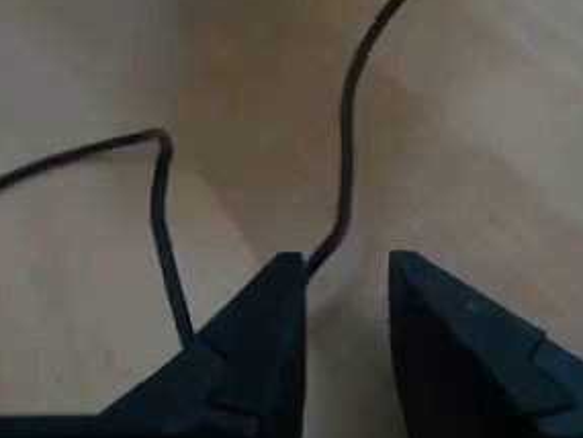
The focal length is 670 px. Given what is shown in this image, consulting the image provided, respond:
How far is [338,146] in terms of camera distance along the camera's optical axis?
0.131 meters

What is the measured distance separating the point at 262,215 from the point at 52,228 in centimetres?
5.2

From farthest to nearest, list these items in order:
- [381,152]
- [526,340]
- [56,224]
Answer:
[56,224] > [381,152] > [526,340]

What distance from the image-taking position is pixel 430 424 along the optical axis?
3.36 inches

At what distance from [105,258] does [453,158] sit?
0.074 m

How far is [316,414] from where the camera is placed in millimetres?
110

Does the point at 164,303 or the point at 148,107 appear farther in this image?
the point at 148,107

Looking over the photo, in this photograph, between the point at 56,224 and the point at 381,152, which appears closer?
the point at 381,152

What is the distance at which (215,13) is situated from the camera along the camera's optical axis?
16.1 cm

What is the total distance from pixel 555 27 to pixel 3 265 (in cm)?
12.8

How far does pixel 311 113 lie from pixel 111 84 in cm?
5.7

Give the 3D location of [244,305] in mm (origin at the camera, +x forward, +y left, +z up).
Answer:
(84, 6, -11)

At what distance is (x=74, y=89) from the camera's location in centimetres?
16.8

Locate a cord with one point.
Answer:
[346, 150]

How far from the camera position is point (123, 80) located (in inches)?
6.41

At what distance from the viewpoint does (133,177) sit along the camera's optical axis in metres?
0.148

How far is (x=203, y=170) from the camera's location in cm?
14.1

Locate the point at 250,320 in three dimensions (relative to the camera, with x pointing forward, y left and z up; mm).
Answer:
(79, 5, -12)
